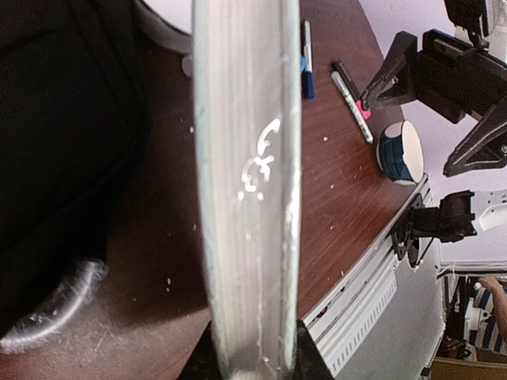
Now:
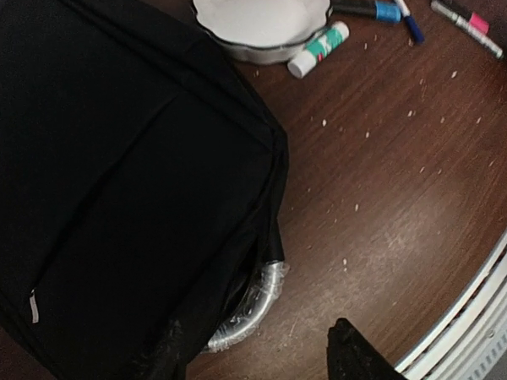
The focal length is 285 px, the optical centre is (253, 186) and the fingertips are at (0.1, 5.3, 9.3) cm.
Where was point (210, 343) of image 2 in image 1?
[3, 341]
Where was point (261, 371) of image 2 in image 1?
out of view
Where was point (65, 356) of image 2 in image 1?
out of view
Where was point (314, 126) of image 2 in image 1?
[181, 128]
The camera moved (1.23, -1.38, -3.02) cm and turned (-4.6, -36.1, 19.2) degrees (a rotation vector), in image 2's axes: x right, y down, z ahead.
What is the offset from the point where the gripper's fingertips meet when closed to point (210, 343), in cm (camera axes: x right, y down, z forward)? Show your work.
Same point in image 1: (3, 341)
Lens distortion: too large to triangulate
Estimated depth ≈ 21.2 cm
Right of the camera ≈ -3.6 cm
Down from the camera ≈ 13.1 cm
From the fingertips = (right, down, depth) - fingertips = (-3.6, 13.1, 21.2) - (0.1, 5.3, 9.3) = (-3.7, 7.8, 11.9) cm
Would the fingertips close on that exact spot? no
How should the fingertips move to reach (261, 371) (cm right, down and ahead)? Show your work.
Same point in image 1: out of view, so can't triangulate
Estimated depth ≈ 22.6 cm
Right of the camera ≈ 0.8 cm
Down from the camera ≈ 17.2 cm
From the fingertips = (right, down, depth) - fingertips = (0.8, 17.2, 22.6) - (0.1, 5.3, 9.3) = (0.7, 11.9, 13.3) cm
Would the fingertips close on that exact spot? no
